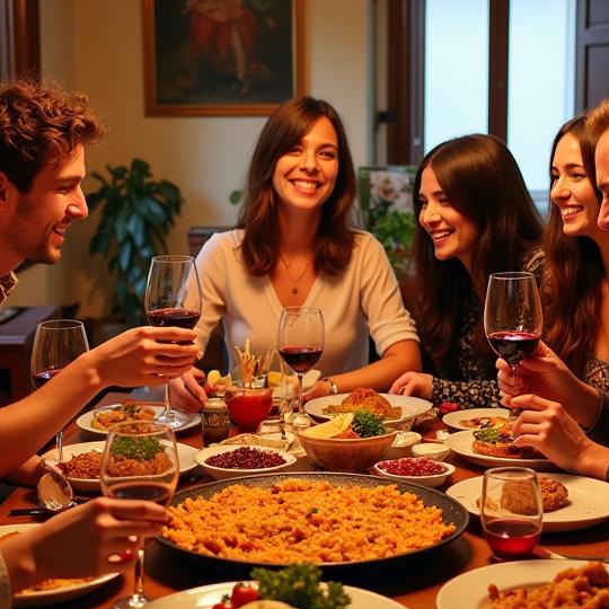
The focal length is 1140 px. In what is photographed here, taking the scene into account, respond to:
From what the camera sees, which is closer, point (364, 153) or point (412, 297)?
point (412, 297)

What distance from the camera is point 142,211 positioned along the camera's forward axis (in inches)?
241

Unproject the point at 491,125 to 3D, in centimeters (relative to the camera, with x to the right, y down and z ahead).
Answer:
(116, -111, 705)

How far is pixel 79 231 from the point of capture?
642cm

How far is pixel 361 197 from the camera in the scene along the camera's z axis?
5847mm

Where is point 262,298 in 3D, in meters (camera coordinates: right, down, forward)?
(-0.12, -0.02, 3.11)

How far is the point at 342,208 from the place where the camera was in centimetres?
322

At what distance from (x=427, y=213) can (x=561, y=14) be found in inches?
182

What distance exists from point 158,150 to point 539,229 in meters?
3.83

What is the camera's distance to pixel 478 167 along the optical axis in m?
2.88

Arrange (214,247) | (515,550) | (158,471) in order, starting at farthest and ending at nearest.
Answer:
1. (214,247)
2. (515,550)
3. (158,471)

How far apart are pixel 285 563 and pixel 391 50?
588 cm

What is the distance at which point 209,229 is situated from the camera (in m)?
6.12

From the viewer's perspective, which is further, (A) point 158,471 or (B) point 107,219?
(B) point 107,219

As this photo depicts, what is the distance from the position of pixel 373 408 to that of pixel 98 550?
0.95m

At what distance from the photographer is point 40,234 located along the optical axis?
2.07m

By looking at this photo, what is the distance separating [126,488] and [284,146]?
1.94m

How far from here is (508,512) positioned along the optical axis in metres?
1.45

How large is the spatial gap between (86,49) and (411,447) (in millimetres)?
4854

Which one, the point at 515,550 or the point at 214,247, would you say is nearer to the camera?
the point at 515,550

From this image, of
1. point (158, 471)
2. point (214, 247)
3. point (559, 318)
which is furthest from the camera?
point (214, 247)

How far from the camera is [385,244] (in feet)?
17.6

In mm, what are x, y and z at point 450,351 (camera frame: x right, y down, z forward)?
(381, 121, 2987)
